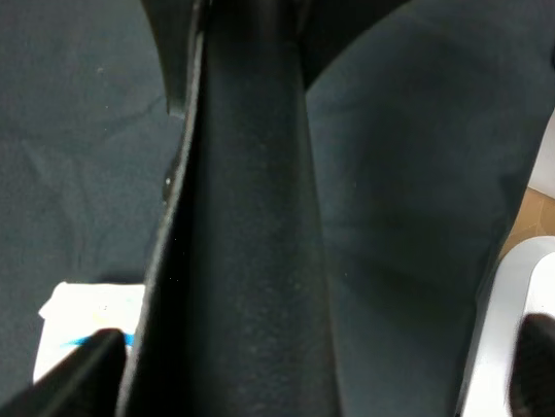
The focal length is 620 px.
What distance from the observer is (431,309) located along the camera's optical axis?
0.392m

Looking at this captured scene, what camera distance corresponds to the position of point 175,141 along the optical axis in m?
0.416

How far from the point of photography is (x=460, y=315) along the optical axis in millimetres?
393

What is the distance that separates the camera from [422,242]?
1.338 feet

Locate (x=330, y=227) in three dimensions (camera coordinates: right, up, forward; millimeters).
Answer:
(34, -12, 405)

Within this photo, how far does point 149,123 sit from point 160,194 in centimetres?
5.1

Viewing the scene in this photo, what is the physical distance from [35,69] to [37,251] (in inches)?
4.98

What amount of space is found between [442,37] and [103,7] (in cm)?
24.6

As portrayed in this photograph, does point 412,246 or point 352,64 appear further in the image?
point 352,64

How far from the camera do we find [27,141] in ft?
1.326

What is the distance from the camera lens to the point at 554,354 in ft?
0.346

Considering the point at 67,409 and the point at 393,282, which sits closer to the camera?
the point at 67,409

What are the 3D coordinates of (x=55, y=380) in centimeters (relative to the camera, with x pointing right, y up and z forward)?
(-3.5, -2.7, 10.0)

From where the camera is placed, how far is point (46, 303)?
1.115 ft

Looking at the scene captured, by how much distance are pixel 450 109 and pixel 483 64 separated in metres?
0.049

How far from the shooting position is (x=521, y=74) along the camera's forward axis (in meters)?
0.463

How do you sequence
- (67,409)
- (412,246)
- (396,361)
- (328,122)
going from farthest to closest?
1. (328,122)
2. (412,246)
3. (396,361)
4. (67,409)

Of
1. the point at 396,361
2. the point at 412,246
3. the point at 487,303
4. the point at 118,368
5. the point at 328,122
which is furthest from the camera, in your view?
the point at 487,303

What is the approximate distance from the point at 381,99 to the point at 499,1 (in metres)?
0.135

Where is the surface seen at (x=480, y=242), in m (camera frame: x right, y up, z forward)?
(0.135, -0.023, 0.413)

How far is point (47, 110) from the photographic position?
41.3 cm

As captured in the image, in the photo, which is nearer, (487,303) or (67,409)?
(67,409)

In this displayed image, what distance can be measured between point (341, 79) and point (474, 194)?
0.123 m
